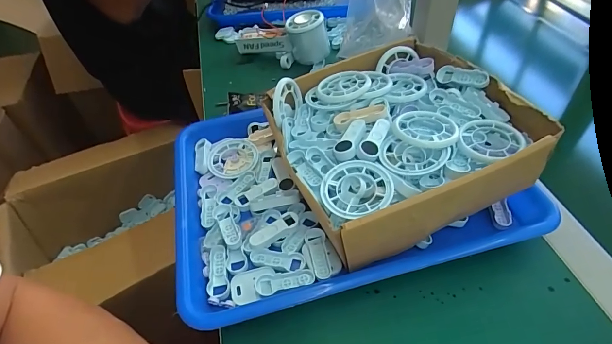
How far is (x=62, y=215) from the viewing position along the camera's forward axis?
2.367ft

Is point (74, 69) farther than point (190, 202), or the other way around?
point (74, 69)

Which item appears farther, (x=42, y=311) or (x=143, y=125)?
(x=143, y=125)

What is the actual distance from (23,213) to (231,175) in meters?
0.541

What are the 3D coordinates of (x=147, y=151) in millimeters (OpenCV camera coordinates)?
(-342, -44, 781)

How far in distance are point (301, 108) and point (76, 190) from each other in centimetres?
57.4

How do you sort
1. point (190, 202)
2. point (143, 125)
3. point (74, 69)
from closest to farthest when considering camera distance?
point (190, 202) → point (143, 125) → point (74, 69)

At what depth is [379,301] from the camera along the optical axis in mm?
305

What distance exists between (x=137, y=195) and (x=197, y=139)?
0.479 meters

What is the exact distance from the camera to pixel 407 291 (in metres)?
0.306

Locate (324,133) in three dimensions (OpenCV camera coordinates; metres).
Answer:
(0.018, -0.038, 0.358)

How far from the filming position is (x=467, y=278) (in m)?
0.306

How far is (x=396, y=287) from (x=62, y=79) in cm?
122.9

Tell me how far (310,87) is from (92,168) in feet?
1.836

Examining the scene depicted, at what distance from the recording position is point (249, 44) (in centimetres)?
57.3

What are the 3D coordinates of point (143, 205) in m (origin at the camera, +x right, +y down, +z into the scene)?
(-0.382, 0.079, 0.852)

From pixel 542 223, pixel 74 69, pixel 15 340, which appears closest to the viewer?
pixel 15 340

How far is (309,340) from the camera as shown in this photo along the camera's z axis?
0.299 metres

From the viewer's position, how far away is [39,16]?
1.037 m

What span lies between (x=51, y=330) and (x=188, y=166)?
0.662ft

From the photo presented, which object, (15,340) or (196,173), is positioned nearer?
(15,340)

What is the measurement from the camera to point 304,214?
0.358 meters

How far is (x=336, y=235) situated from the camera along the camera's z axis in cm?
26.9
